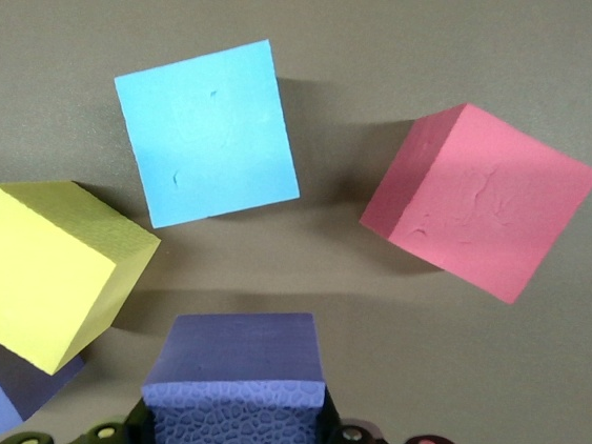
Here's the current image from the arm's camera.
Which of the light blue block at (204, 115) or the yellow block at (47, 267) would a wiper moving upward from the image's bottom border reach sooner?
the yellow block
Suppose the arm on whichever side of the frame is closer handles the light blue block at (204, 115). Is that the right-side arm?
no
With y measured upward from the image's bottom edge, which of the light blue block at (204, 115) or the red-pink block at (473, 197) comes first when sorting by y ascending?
the red-pink block
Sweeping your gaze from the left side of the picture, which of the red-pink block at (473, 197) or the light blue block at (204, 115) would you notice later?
the red-pink block
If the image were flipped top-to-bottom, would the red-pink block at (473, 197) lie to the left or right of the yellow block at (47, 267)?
right
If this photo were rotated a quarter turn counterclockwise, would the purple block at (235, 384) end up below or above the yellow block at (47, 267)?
above
